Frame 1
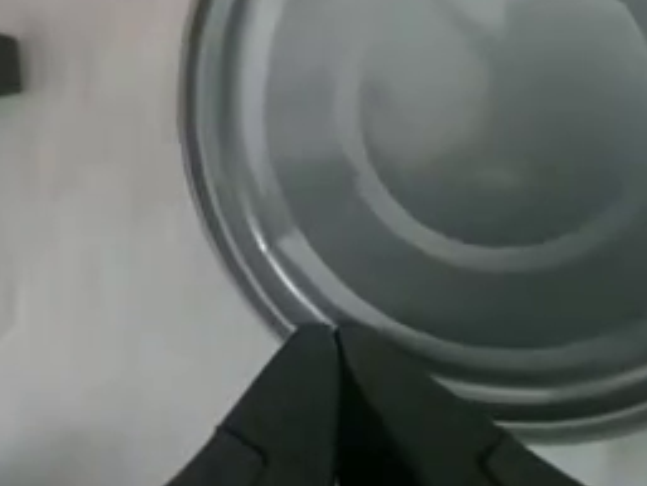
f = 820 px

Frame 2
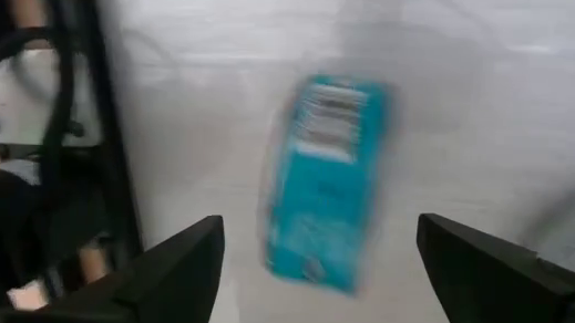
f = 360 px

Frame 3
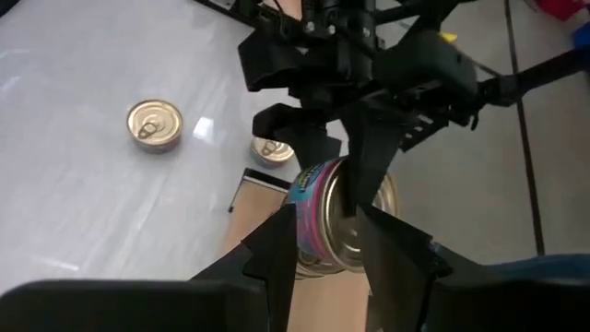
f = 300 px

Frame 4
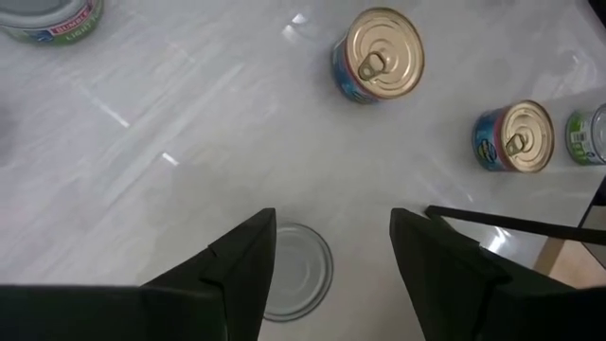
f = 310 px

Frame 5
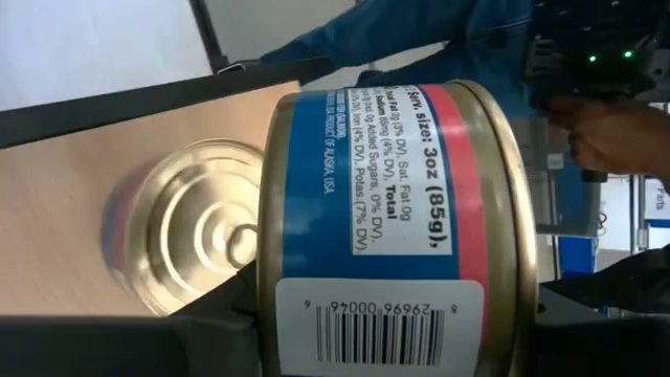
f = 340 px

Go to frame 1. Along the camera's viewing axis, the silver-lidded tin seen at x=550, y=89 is 0.13 m out.
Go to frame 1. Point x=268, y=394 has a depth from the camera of 0.08 m.
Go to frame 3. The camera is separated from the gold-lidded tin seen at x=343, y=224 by 0.19 m.
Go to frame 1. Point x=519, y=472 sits 0.07 m from the camera.
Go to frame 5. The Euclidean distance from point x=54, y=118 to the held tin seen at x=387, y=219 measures 0.12 m.
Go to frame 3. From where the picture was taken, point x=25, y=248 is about 0.40 m away.
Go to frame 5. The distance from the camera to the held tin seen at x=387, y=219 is 0.06 m.
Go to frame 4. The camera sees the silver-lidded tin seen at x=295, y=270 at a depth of 0.27 m.
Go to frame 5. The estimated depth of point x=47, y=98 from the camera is 0.25 m.
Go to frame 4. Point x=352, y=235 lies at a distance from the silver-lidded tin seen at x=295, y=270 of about 0.08 m.
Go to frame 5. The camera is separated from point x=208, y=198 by 0.14 m.
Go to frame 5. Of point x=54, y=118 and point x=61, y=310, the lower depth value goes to point x=54, y=118.
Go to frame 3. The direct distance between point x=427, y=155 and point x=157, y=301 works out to 2.03 m.
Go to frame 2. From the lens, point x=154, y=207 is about 0.23 m away.
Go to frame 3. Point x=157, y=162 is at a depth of 0.51 m.
